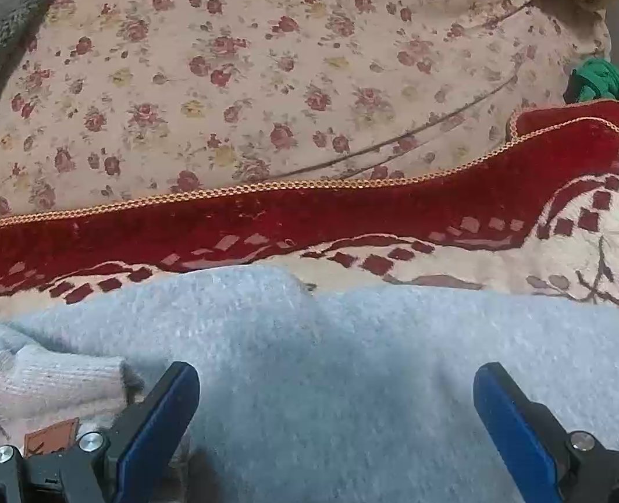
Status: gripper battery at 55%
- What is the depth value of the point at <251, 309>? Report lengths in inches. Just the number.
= 7.2
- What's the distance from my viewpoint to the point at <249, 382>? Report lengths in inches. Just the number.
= 6.0
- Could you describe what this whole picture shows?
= Several fabrics are layered together, with a pale blue fuzzy one in front, a red and cream patterned one with a gold edge behind it, and a rose-print cloth at the back. A pale ribbed knit item with a brown tag lies at the lower left, and something green sits at the upper right. Two dark gripper fingers with blue inner faces reach in from the bottom corners.
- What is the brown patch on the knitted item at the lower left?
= A small brown label or tag
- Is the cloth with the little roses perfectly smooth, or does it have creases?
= It has creases, including long ones toward the right side.
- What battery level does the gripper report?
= 55%
